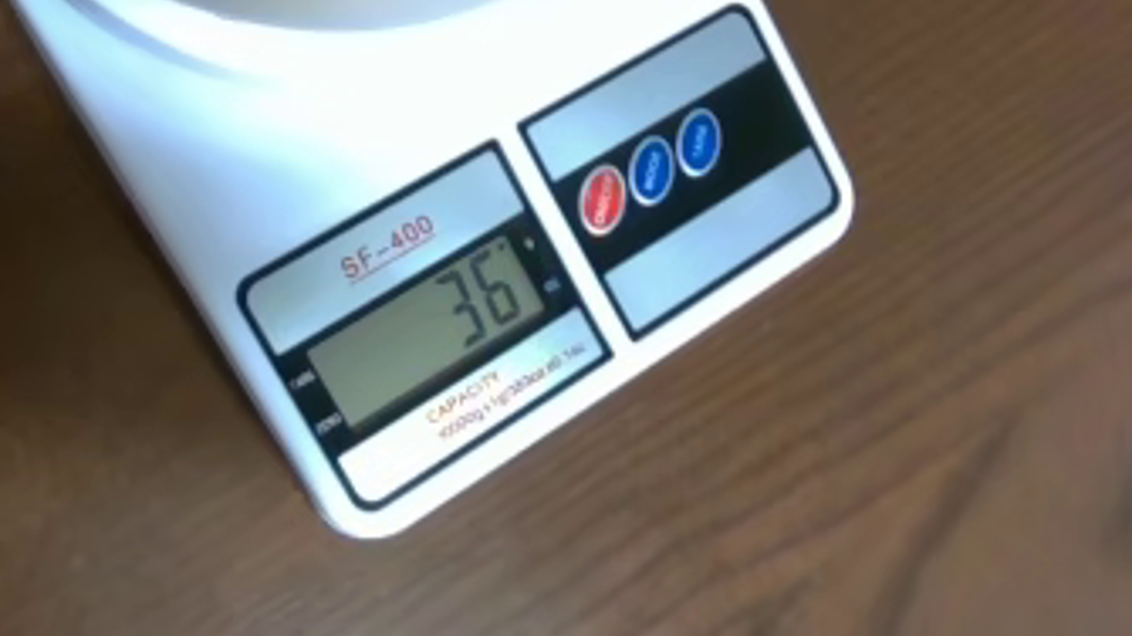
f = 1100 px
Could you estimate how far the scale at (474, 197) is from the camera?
0.237 m
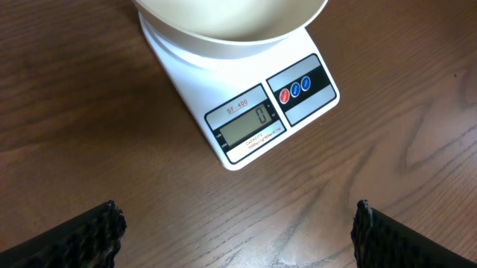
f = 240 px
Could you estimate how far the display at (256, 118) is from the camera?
0.238 m
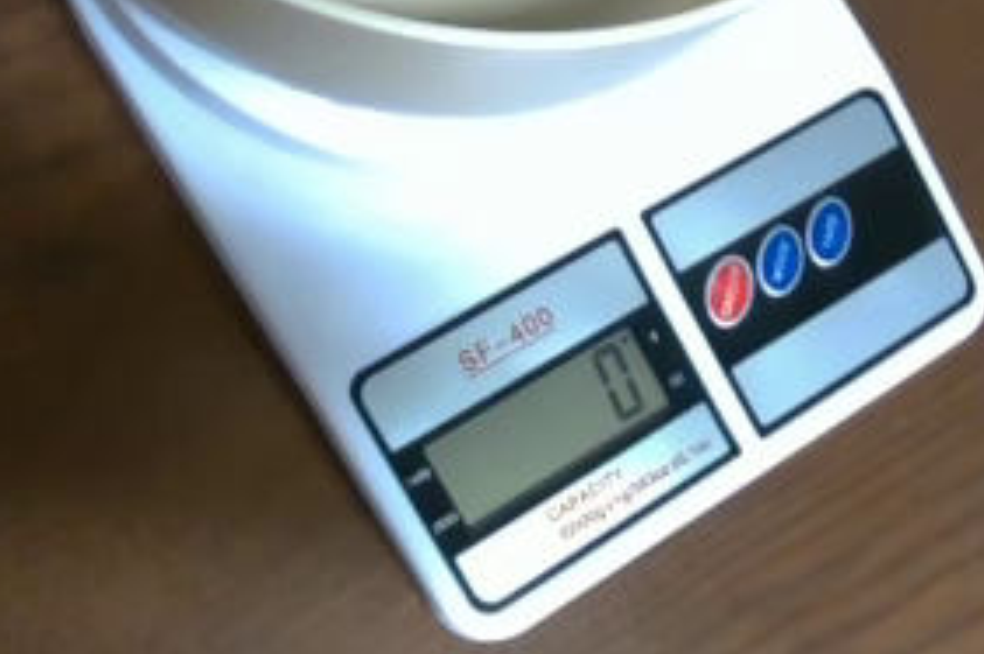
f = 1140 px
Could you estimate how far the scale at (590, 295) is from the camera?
0.237 m
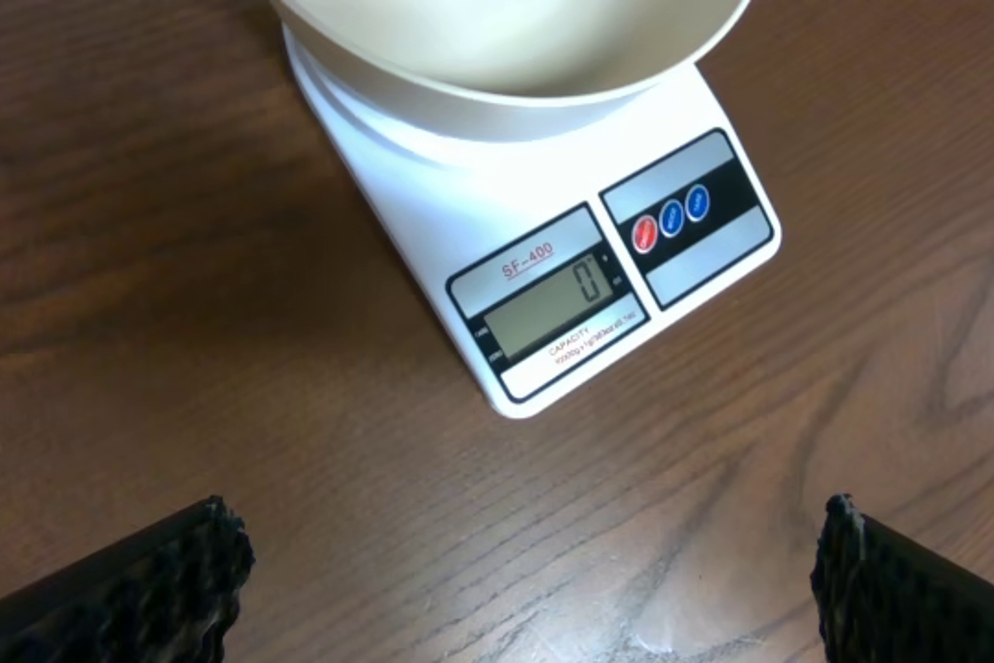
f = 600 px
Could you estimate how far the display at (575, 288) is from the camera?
0.237 m
